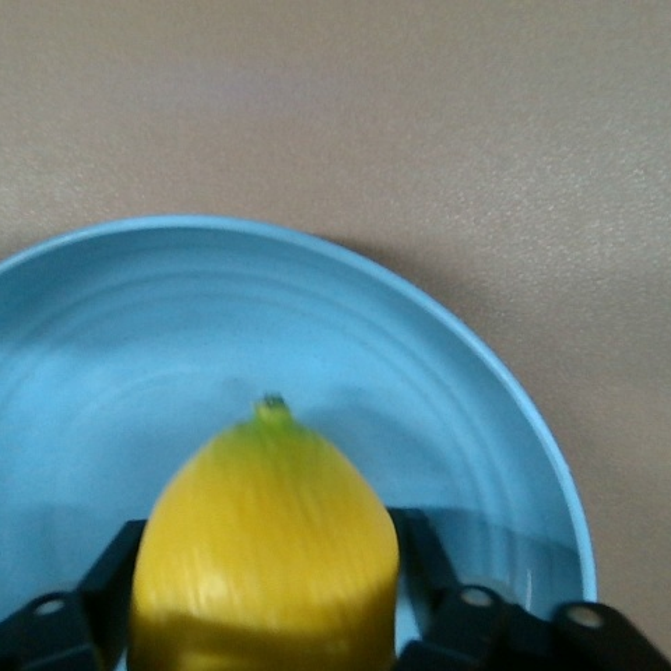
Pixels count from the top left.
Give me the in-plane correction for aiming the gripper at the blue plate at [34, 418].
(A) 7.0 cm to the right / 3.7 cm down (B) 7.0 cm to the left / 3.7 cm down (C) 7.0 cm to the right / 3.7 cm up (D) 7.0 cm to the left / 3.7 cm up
D

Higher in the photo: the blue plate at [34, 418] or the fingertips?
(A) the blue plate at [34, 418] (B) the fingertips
A

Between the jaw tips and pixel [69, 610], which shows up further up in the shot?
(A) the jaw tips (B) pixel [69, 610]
A

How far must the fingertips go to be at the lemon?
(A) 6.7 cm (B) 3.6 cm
A

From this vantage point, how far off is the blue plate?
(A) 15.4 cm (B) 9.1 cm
A

